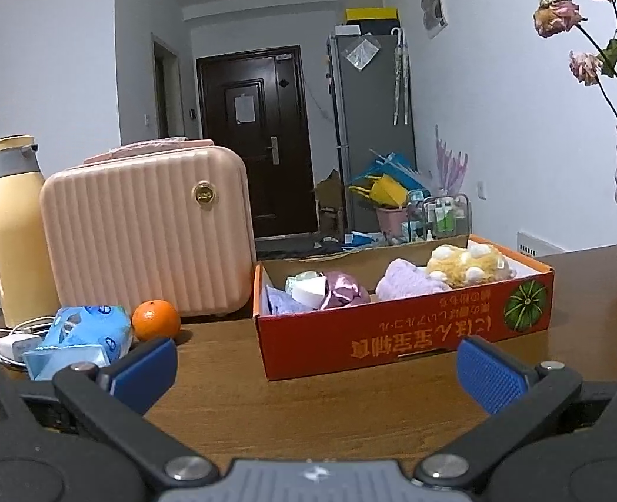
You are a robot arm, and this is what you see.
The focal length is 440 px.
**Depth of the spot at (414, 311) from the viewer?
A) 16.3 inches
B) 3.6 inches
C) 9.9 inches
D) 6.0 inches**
A)

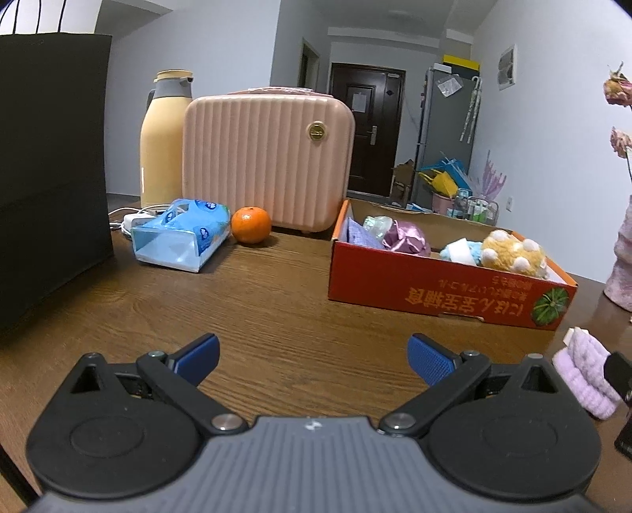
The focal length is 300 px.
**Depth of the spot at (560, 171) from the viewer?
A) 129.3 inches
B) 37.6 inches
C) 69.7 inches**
B)

